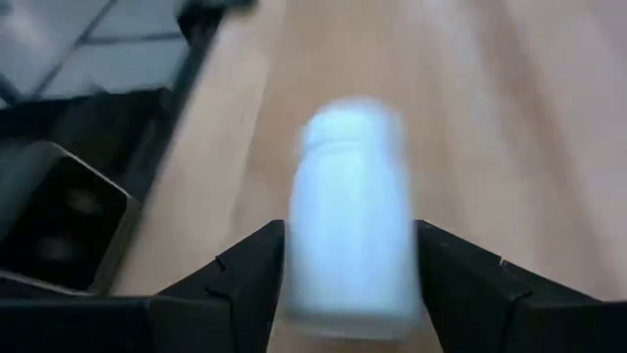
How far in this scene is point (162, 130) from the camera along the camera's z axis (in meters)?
0.168

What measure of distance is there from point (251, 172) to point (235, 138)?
0.023 metres

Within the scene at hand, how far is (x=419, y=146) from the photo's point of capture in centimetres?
14.0

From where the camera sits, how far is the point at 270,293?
0.085 m

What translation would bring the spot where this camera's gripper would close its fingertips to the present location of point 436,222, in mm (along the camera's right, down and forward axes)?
(36, -2, 11)

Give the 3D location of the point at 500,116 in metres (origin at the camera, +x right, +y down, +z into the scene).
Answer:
(0.084, -0.028, 0.142)

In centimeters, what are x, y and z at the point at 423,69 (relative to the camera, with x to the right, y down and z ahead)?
(5.7, -5.7, 16.5)

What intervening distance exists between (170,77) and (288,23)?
0.082 meters

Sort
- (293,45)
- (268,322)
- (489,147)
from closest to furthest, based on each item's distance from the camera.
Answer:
(268,322), (489,147), (293,45)

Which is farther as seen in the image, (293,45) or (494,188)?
(293,45)

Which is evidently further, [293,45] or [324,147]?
[293,45]

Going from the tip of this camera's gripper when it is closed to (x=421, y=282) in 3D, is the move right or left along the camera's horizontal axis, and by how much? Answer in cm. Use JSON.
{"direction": "right", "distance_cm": 2.2}

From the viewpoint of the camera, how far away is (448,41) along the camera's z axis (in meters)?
0.174

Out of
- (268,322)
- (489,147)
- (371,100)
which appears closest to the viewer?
(268,322)

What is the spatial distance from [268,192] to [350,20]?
12.8 cm

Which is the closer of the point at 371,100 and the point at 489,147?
the point at 489,147

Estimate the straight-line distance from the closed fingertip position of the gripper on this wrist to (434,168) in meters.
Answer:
0.052

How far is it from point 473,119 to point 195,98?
146 millimetres

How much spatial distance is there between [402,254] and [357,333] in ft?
0.085

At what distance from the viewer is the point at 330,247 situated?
92mm

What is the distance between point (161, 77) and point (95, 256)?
0.120m

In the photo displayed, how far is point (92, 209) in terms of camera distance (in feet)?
0.377

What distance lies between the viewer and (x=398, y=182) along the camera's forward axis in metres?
0.106

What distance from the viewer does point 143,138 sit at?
16.2 cm

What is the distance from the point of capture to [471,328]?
70 millimetres

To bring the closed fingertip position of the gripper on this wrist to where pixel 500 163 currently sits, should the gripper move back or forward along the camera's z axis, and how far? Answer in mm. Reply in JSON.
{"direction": "forward", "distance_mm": 21}

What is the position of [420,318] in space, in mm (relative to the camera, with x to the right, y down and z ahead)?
(31, 40, 91)
